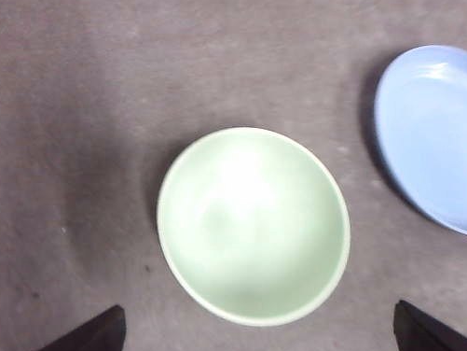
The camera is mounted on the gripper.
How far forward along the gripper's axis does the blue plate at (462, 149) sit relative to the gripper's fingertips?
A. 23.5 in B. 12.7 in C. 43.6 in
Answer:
B
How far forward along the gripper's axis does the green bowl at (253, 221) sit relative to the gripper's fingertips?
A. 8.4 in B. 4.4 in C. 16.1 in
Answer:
A
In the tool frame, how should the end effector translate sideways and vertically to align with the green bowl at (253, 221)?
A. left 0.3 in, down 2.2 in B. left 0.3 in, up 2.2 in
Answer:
A
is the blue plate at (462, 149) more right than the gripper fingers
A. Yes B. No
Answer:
A
